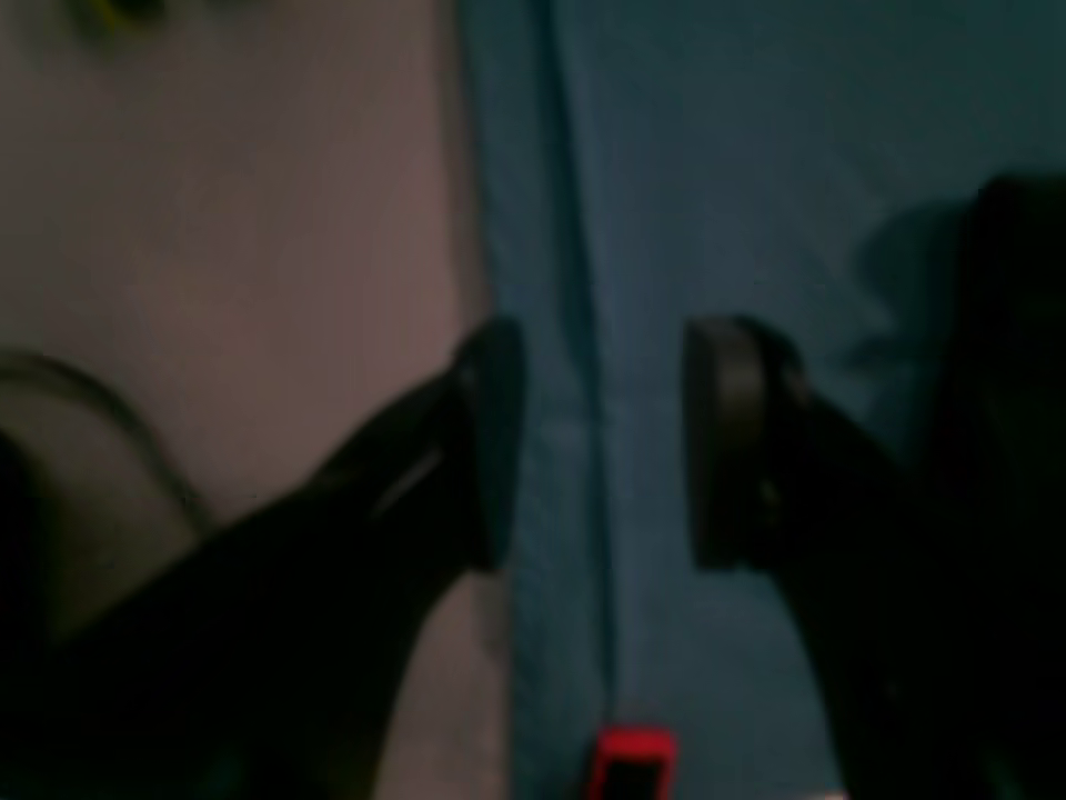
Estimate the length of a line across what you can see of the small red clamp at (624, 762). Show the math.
True size ≈ 3.0 cm
Opposite edges: (591, 762), (675, 762)
Size in pixels = 675 - 591 = 84 px
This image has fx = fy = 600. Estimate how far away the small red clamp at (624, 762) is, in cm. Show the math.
Depth = focal length * true size / size in pixels = 600 * 3.0 / 84 = 21.4 cm
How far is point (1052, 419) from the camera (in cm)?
19.8
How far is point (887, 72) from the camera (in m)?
0.179
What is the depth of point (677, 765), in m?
0.226
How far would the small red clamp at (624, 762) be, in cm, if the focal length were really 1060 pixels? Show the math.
Depth = focal length * true size / size in pixels = 1060 * 3.0 / 84 = 37.9 cm
